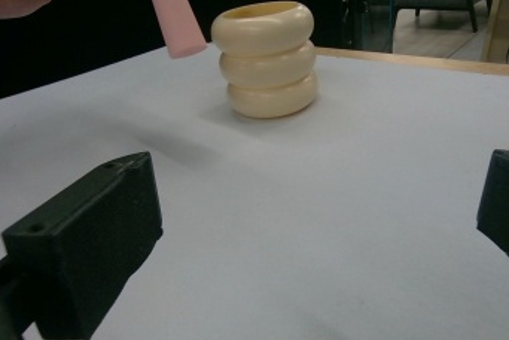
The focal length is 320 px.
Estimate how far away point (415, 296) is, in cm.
16.0
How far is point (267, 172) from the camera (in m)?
0.263
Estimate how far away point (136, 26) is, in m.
0.847
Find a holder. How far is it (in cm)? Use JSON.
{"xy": [268, 60], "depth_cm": 30.5}
